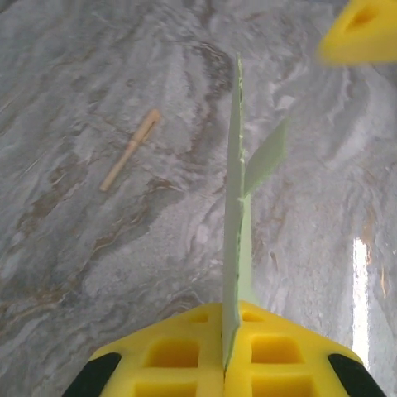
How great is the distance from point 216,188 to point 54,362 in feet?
0.880

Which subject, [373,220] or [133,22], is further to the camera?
[133,22]

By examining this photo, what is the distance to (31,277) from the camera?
0.389m

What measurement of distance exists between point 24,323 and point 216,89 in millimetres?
391

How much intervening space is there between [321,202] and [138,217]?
23.5cm

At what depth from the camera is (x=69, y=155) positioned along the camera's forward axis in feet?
1.482

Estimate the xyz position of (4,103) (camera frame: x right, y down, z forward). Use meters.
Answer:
(-0.283, -0.139, 0.489)

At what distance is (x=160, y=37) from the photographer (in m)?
0.532

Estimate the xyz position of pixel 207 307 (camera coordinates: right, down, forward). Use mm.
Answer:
(2, 29, 85)

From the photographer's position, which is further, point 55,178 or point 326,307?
point 55,178

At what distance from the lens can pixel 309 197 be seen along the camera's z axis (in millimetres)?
415

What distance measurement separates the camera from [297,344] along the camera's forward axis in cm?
6.5

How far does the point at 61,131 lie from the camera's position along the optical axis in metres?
0.467

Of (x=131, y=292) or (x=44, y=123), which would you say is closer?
(x=131, y=292)

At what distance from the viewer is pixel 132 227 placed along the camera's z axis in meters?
0.409

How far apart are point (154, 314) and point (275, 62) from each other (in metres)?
0.409

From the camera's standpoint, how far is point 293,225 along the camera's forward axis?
401 mm
